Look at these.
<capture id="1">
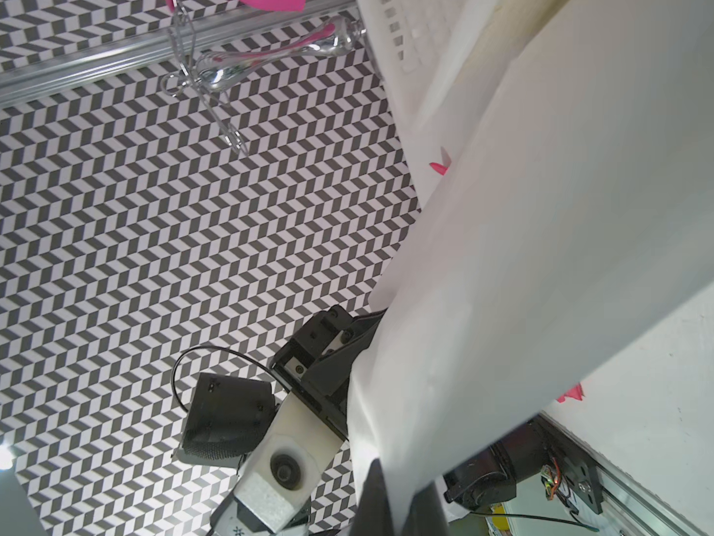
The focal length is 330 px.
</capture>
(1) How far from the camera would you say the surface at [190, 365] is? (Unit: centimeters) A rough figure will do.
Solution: 70 cm
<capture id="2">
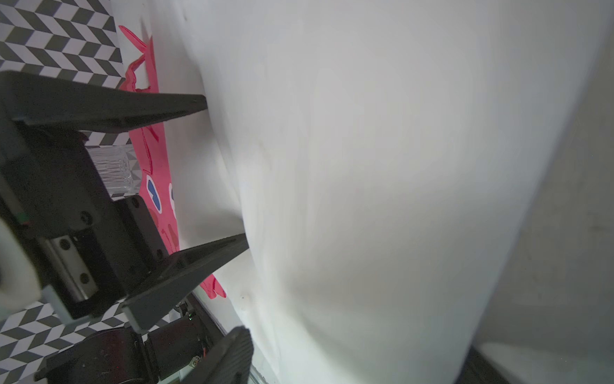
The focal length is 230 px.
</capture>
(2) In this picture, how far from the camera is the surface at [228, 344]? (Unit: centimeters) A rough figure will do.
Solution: 8 cm
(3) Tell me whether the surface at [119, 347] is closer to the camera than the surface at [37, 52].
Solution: Yes
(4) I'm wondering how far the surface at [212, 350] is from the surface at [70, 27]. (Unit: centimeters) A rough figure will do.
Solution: 68 cm
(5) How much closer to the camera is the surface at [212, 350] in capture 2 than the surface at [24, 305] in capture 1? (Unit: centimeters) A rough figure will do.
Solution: 55 cm
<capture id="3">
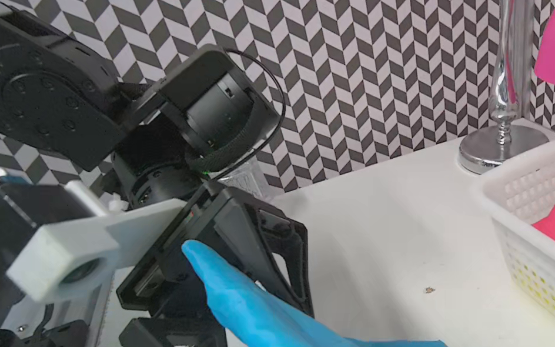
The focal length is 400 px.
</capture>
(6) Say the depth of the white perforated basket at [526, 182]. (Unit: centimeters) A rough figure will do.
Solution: 34 cm
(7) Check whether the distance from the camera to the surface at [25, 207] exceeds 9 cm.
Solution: Yes
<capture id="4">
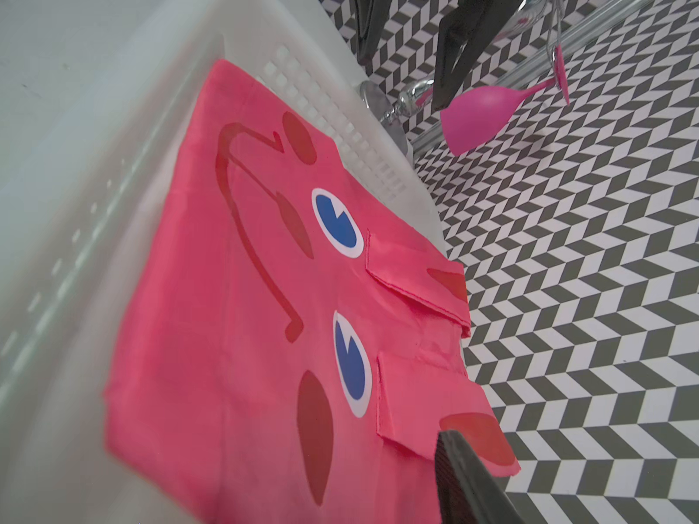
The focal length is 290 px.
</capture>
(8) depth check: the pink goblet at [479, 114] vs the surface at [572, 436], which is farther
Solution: The pink goblet at [479, 114]
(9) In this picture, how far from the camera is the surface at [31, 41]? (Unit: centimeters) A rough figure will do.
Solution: 17 cm
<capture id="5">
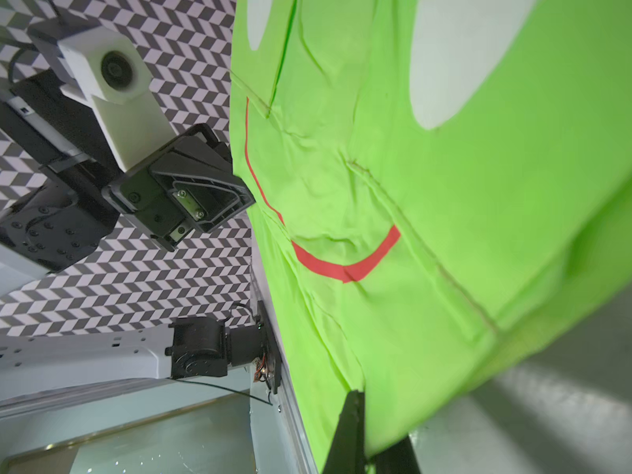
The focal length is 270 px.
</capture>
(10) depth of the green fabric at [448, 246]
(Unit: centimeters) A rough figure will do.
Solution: 5 cm
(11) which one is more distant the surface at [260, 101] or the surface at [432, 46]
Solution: The surface at [260, 101]
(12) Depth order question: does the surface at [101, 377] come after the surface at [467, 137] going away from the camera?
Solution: Yes
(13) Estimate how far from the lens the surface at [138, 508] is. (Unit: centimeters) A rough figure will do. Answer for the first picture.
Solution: 71 cm
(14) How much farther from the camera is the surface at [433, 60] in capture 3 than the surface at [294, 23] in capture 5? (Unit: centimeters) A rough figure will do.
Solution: 54 cm
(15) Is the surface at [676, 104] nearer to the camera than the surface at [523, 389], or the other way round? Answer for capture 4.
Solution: The surface at [523, 389]
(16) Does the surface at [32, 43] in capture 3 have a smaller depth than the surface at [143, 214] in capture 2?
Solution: No
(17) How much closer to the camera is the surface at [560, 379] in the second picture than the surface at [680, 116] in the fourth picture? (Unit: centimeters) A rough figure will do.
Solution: 35 cm
